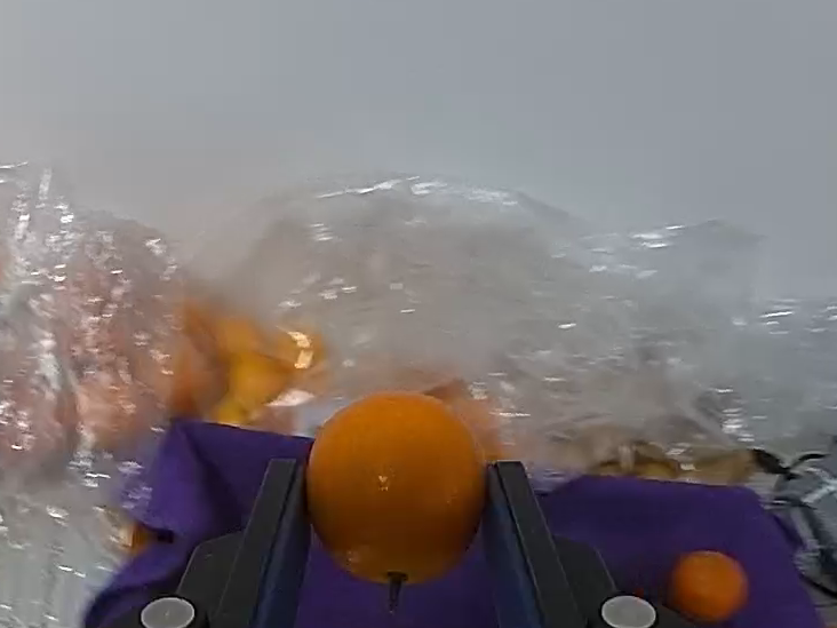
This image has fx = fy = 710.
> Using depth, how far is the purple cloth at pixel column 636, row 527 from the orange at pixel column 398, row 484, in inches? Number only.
11.6
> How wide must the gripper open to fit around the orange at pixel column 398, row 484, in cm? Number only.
2.8
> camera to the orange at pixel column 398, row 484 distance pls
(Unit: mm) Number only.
107
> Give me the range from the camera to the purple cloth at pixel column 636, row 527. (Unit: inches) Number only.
13.9
